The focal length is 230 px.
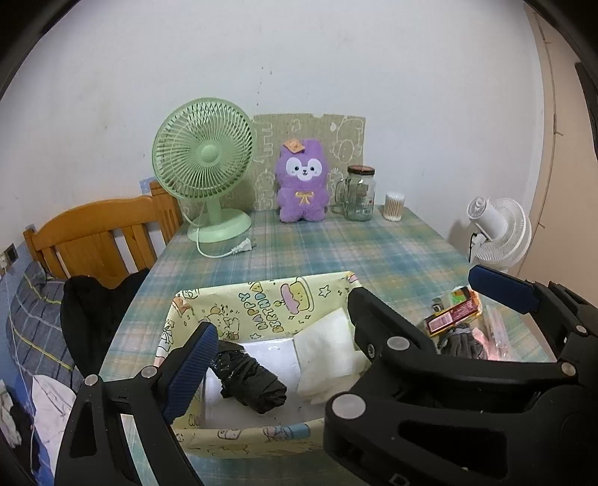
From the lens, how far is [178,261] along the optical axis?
1.461 ft

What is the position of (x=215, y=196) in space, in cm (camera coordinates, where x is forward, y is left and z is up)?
(45.7, 18.3, 13.9)

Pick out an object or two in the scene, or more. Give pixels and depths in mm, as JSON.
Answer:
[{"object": "white folded cloth", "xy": [325, 355], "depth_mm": 198}, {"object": "black folded cloth", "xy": [250, 378], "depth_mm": 202}]

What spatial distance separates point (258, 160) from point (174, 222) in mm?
307

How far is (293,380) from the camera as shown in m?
0.231

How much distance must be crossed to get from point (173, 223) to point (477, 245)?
3.350ft

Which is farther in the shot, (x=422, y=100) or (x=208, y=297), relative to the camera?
(x=422, y=100)

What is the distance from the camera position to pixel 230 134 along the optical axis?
384 mm

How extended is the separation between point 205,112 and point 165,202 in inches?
12.85

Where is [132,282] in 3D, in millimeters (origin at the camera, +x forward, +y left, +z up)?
(674, 614, -78)

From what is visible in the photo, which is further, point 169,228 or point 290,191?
point 169,228

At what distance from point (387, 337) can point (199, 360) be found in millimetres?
80

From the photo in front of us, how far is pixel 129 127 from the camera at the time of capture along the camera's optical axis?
447 mm

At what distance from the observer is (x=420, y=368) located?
0.052m

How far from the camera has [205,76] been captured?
42.3cm

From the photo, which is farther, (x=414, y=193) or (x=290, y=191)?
(x=414, y=193)

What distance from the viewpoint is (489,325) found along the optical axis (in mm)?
261

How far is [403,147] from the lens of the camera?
1.989 feet
